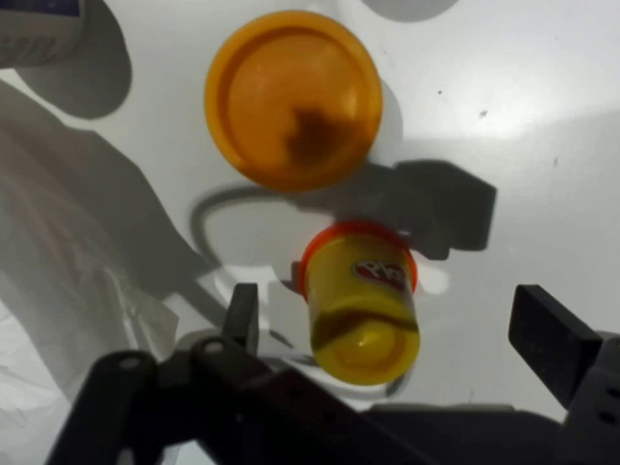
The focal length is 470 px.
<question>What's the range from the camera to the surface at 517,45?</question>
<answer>17.9 cm.</answer>
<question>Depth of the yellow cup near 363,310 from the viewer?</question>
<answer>16.2 cm.</answer>
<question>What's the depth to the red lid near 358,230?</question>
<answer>20.4 cm.</answer>
